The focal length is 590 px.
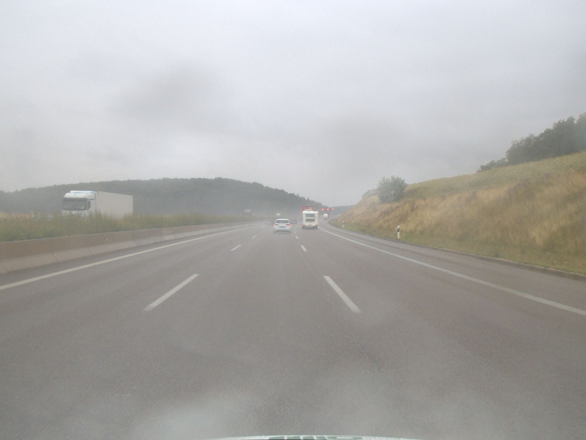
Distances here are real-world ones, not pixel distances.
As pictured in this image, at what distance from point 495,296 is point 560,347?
197 inches

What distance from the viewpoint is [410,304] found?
10.8 meters

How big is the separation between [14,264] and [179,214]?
105 feet

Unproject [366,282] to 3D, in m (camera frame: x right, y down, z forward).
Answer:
(1.79, 1.45, 14.48)

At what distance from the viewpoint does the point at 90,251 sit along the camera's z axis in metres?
22.1

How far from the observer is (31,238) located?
59.3 feet

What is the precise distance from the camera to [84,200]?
57.8m

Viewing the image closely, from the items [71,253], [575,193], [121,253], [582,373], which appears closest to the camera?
[582,373]

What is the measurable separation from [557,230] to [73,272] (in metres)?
20.2

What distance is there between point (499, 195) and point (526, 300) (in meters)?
31.4

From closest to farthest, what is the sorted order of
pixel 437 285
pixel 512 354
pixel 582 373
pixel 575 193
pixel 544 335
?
pixel 582 373 < pixel 512 354 < pixel 544 335 < pixel 437 285 < pixel 575 193

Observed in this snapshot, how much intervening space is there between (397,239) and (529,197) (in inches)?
444

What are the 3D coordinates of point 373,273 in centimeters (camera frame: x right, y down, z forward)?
(231, 146, 1701)

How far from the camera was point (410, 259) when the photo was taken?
23107 mm

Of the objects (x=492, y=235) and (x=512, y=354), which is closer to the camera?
(x=512, y=354)

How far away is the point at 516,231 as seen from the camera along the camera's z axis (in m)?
30.1

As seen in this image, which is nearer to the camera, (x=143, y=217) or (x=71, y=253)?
(x=71, y=253)

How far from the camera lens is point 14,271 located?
50.9 ft

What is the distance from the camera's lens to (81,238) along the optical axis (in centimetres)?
2138

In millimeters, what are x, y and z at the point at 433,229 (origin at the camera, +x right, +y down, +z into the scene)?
(10843, 684, 45804)

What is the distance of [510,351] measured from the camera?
7.06 m

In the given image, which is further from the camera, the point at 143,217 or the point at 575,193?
the point at 143,217

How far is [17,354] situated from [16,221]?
12.8 m
